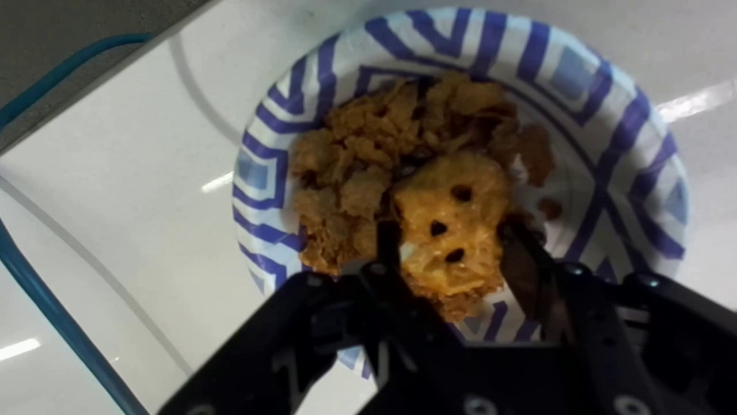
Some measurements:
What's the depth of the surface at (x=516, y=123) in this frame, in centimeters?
14.8
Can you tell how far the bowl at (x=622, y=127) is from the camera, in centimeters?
11.3
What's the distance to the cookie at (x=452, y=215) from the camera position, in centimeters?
15.6
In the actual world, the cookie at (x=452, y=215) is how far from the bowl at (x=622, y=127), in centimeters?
6.2
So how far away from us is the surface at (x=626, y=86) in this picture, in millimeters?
108
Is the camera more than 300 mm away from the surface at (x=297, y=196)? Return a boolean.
False
